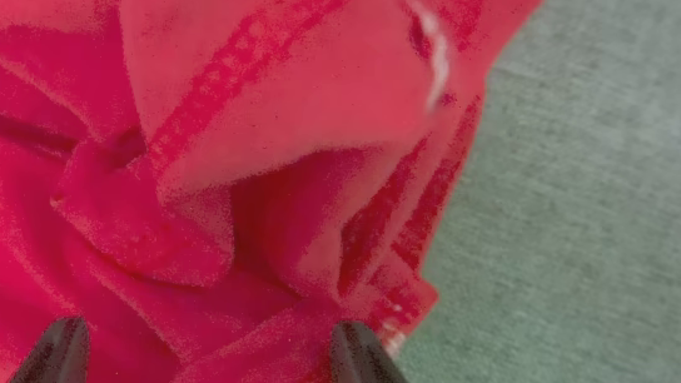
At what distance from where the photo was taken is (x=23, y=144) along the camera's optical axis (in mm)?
108

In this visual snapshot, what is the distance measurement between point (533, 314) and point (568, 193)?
23 millimetres

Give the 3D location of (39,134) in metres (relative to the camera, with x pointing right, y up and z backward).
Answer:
(-0.056, 0.011, -0.110)

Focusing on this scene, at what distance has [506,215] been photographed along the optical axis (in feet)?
0.40

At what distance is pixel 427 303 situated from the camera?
0.389ft

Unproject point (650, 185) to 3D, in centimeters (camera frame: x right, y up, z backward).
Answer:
(5.3, 0.0, -12.4)

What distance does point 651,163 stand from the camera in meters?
0.12

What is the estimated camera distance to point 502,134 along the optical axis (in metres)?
0.12

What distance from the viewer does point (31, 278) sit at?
0.11 meters

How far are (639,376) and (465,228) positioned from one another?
4.3cm

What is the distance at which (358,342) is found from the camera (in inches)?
3.88

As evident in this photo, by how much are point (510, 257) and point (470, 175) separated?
0.02m

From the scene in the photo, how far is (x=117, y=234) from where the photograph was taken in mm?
99

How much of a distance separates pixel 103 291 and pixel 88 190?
0.066ft

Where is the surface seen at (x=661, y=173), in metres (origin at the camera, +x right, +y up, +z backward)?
(0.055, 0.002, -0.124)

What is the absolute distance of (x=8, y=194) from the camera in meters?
0.10
